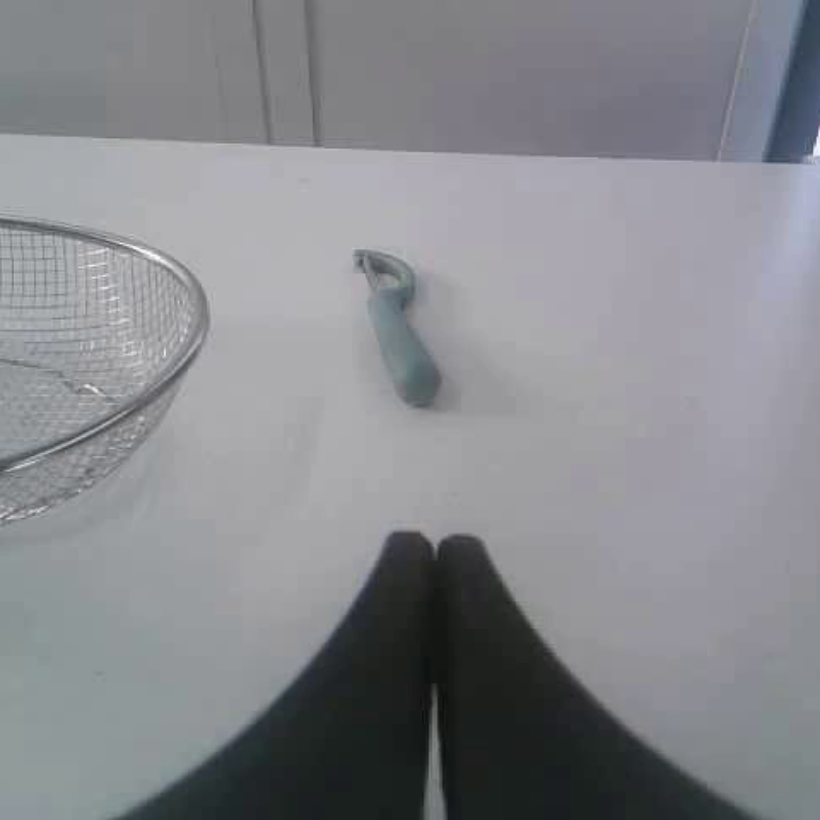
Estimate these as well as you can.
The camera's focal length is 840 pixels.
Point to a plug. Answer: I can't spot any plug.
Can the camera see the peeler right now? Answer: Yes
